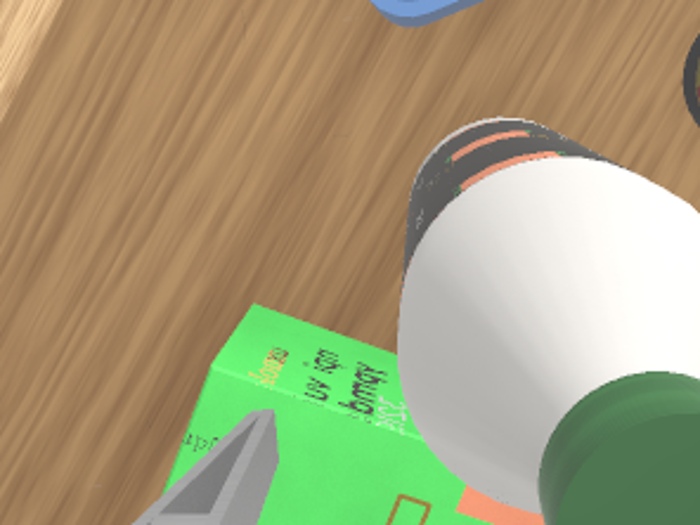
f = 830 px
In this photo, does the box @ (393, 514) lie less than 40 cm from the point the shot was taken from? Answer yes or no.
Yes

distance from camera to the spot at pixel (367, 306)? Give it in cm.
31.2 cm

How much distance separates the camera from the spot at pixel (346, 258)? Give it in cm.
30.8 cm

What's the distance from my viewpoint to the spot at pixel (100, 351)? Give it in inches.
12.7 in

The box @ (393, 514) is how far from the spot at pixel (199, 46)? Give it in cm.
16.7 cm

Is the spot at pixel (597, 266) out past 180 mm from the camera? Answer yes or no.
No

